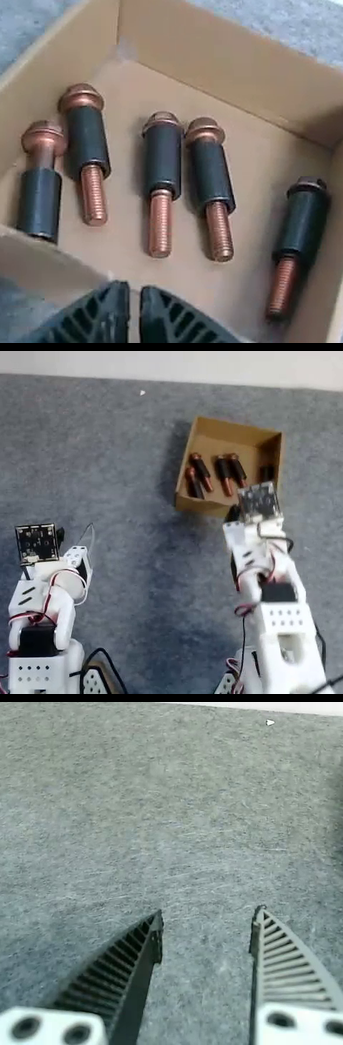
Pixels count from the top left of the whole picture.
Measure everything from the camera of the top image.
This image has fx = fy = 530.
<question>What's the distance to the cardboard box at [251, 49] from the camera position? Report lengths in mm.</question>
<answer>275</answer>
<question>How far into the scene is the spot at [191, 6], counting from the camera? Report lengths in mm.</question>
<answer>272</answer>
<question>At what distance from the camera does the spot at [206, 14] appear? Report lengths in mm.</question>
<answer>271</answer>
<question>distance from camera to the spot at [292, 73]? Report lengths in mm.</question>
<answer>276</answer>
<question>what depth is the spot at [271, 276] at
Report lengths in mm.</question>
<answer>243</answer>
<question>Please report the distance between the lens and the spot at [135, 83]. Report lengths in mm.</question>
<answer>301</answer>
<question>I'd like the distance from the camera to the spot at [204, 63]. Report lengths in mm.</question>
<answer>293</answer>
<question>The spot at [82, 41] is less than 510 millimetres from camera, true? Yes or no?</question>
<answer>Yes</answer>
